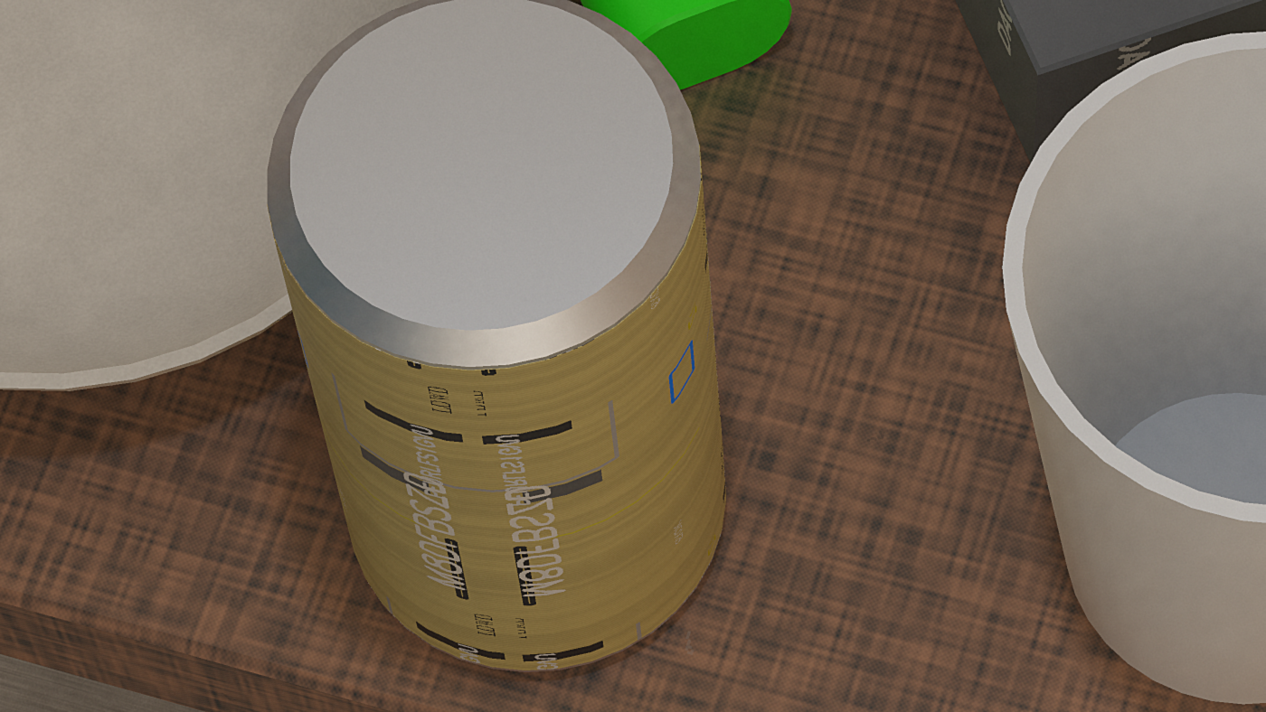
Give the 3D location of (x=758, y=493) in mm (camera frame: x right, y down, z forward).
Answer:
(22, 24, 775)

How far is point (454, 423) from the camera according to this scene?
0.673 metres

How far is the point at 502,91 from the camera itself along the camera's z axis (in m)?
0.673

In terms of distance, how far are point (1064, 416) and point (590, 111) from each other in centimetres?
8.5

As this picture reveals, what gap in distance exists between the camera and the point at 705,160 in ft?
2.645

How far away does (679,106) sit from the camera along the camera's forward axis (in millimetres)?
673

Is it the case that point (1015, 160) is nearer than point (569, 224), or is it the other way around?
point (569, 224)

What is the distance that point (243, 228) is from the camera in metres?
0.800

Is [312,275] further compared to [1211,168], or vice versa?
[1211,168]

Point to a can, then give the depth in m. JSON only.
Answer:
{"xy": [507, 323], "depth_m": 0.654}

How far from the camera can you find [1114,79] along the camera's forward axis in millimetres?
695

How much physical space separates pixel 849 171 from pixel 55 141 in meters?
0.145

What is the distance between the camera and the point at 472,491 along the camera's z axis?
694 millimetres

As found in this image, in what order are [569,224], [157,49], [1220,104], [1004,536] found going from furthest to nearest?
1. [157,49]
2. [1004,536]
3. [1220,104]
4. [569,224]

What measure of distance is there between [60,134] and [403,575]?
0.126 m

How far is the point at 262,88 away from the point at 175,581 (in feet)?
0.322

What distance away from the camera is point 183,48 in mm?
818

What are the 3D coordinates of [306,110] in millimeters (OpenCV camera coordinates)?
(-50, -37, 673)
